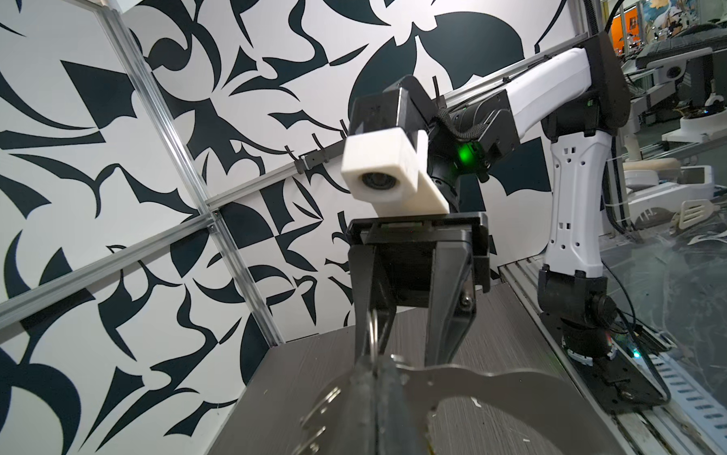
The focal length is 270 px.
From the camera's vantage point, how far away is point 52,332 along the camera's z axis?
1.522 ft

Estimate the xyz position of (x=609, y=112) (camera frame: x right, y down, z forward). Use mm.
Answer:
(344, -150, 361)

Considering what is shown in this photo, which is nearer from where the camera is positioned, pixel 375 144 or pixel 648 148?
pixel 375 144

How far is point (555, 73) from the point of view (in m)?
0.33

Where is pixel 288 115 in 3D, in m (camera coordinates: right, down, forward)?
(-0.195, -0.275, 0.707)

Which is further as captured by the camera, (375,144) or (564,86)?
(564,86)

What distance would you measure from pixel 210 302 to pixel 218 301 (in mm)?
23

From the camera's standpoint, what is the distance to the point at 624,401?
1.167ft

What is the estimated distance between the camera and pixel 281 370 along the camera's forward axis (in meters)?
0.74

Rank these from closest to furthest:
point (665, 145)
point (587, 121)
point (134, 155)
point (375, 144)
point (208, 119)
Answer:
point (375, 144) < point (587, 121) < point (134, 155) < point (208, 119) < point (665, 145)

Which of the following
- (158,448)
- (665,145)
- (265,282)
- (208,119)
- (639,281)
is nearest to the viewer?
(639,281)

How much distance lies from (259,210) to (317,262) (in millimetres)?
219

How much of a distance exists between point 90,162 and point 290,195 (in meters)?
0.41

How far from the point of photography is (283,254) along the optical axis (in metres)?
0.83

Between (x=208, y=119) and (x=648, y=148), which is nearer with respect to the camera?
(x=208, y=119)

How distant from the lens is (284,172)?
737 mm

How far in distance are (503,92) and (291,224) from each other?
24.95 inches

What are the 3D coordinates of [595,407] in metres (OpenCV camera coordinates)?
(0.320, 0.232, 0.370)

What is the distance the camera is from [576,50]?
13.61 inches

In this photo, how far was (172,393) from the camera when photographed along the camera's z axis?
23.64 inches

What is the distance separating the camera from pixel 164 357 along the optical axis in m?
0.61

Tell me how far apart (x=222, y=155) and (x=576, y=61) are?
80.0 cm

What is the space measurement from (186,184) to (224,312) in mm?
353
